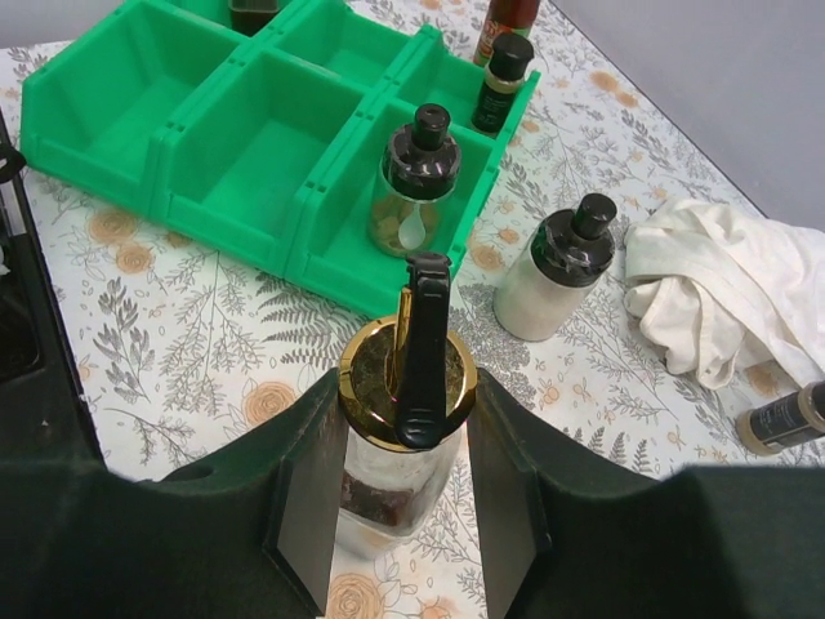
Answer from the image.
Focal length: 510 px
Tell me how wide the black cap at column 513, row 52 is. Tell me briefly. Maybe 35 millimetres.
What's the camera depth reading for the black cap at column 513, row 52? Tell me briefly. The depth is 474 millimetres.
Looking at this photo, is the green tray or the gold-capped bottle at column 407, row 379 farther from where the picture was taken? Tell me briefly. The green tray is farther.
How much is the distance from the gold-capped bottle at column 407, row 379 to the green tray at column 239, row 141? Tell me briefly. approx 428 millimetres
